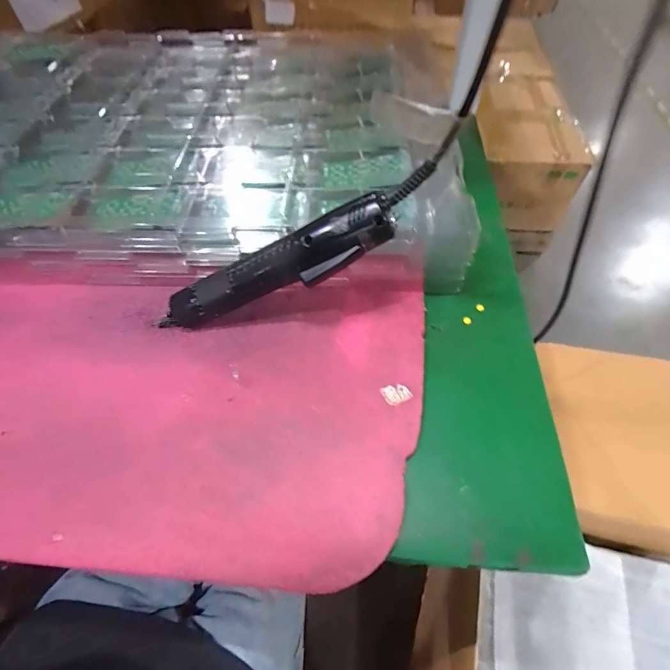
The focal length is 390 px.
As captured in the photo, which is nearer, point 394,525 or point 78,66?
point 394,525

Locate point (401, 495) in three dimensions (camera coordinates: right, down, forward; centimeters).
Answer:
(4.6, 11.0, 26.6)

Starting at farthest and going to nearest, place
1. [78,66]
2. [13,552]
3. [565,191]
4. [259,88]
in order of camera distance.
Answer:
[565,191], [78,66], [259,88], [13,552]

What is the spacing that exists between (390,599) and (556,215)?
1191 millimetres

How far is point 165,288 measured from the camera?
14.64 inches

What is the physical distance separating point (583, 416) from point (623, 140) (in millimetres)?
2234

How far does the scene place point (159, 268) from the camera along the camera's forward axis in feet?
1.197

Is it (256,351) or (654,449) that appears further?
(654,449)

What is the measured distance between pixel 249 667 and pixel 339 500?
0.233 meters

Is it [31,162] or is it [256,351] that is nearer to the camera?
[256,351]

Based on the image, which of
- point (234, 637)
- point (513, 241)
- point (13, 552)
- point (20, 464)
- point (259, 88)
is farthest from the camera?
point (513, 241)

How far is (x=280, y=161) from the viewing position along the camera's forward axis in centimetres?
41.2

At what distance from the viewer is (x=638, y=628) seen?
1.532ft

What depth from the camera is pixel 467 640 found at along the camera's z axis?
42.0 centimetres

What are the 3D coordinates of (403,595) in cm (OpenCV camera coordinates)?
(14.9, 56.6, 84.1)

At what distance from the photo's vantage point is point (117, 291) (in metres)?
0.368

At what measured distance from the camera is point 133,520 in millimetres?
259

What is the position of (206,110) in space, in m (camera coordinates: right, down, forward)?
(-0.149, -0.260, 0.448)

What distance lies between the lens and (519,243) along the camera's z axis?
1436 mm

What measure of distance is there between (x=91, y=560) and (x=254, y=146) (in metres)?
0.393

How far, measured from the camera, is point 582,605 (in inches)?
18.94

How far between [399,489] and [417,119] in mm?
251

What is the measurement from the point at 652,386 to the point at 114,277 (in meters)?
0.718
